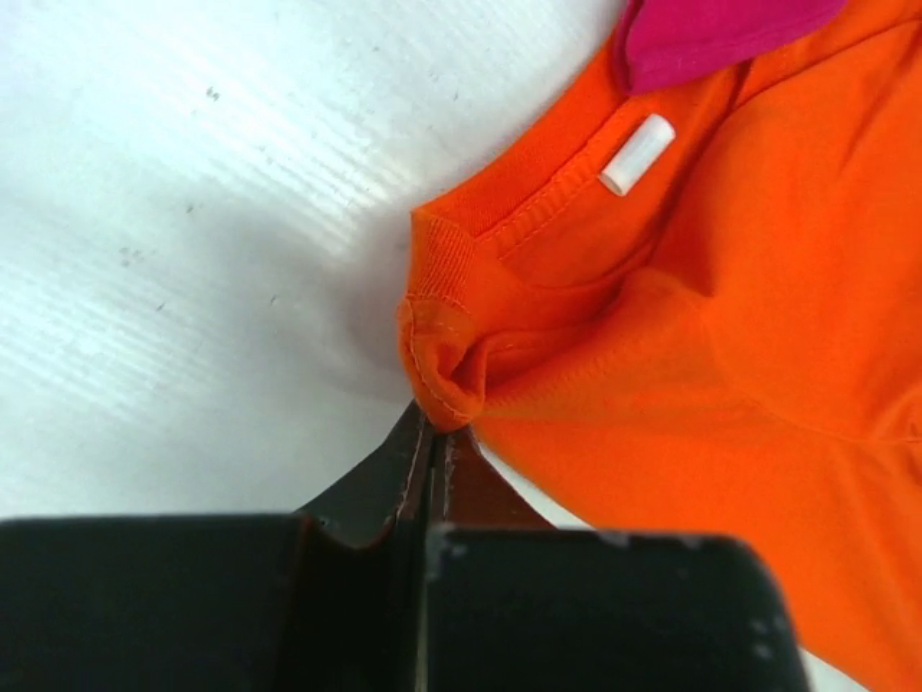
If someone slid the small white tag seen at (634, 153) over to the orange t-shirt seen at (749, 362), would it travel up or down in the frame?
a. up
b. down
b
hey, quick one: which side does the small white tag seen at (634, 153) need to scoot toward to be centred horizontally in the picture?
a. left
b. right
a
